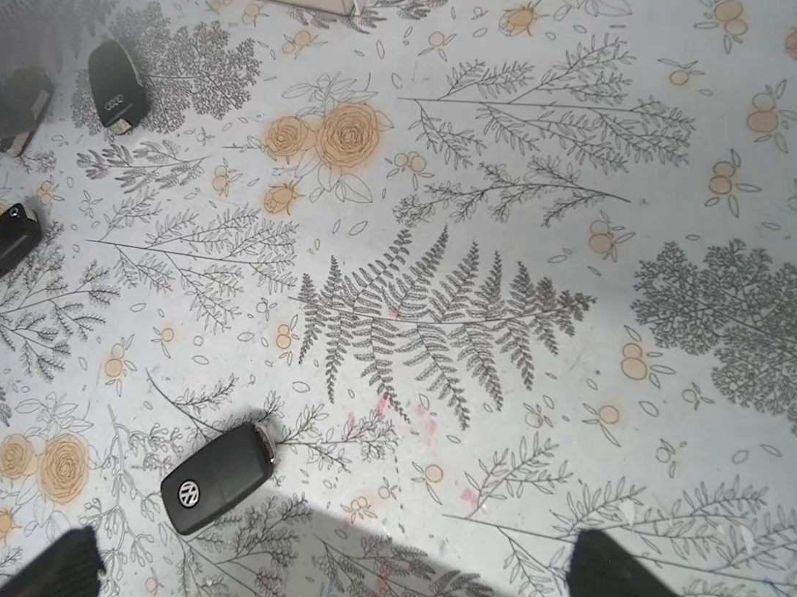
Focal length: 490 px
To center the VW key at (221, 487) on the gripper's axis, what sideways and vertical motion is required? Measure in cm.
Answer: 6.1 to the left and 12.3 down
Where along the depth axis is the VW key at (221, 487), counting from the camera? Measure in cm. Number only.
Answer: 26.3
